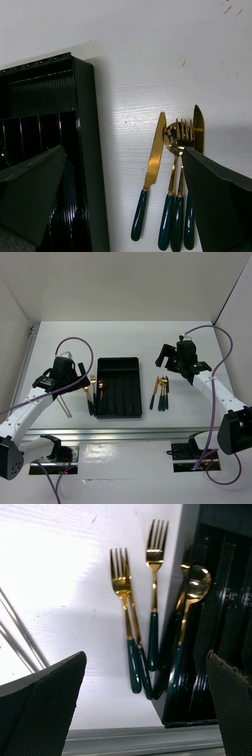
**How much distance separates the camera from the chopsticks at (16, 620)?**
9.1 inches

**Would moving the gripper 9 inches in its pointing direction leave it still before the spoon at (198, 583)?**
no

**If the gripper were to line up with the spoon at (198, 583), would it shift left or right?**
right

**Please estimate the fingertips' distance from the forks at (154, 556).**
6.1 inches

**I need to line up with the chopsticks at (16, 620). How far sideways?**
left by 5.9 inches

